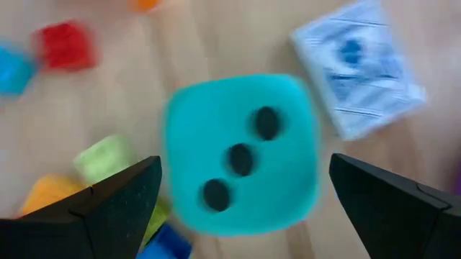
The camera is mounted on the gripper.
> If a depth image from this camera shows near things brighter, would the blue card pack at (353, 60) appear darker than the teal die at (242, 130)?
yes
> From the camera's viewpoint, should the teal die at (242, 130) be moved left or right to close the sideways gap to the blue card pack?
right
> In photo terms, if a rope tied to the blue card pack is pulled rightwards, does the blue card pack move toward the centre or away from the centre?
away from the centre
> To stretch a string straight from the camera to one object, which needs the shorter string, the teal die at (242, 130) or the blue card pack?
the teal die
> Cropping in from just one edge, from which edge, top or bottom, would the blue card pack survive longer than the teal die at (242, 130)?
bottom
